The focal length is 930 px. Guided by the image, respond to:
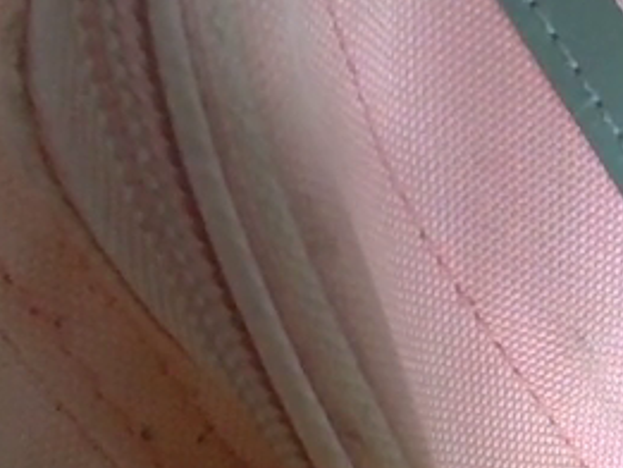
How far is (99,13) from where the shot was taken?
66 millimetres

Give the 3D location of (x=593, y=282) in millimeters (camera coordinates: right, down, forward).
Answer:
(33, 6, 105)

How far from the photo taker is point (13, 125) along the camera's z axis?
0.236 ft

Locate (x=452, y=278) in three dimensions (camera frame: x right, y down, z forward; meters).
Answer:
(0.014, 0.004, 0.090)

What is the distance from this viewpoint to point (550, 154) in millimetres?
102

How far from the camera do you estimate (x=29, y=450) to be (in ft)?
0.257

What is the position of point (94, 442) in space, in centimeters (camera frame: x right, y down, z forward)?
(-1.8, 1.7, 7.8)

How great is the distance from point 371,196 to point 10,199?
0.030m

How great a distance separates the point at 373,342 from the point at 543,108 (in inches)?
1.67

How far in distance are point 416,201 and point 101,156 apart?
32mm

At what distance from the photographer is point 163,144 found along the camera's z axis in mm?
66

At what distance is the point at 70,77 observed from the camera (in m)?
0.068

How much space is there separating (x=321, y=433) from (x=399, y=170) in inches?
1.11

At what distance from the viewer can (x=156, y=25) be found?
6.5 centimetres

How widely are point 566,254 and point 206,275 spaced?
5.0 centimetres

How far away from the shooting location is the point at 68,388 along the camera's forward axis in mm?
77

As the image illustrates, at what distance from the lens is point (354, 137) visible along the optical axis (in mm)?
81

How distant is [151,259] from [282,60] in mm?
18
